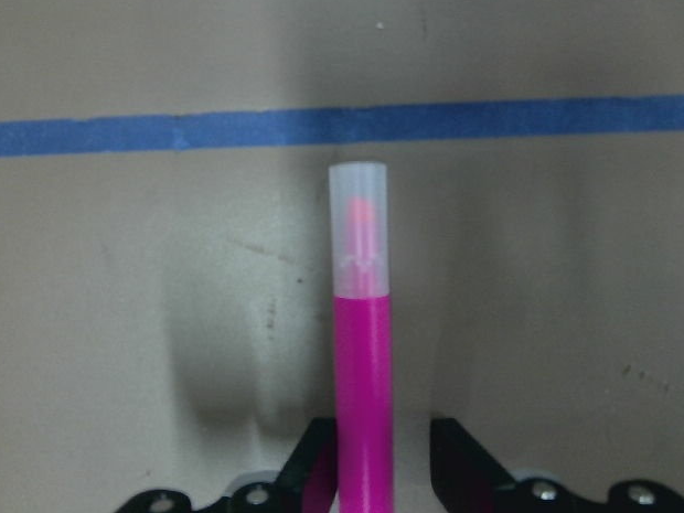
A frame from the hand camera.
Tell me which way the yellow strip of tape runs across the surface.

The tape is blue, not yellow, and it runs from left to right.

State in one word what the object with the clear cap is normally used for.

Writing

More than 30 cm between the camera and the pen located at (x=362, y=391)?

No.

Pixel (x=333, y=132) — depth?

14.5 cm.

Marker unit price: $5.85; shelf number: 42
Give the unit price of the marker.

$5.85

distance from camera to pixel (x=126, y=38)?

14.4 cm.

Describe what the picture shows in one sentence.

A bright pink marker with a translucent cap is between the black jaws of a gripper, above a greyish surface with a strip of blue tape across it.

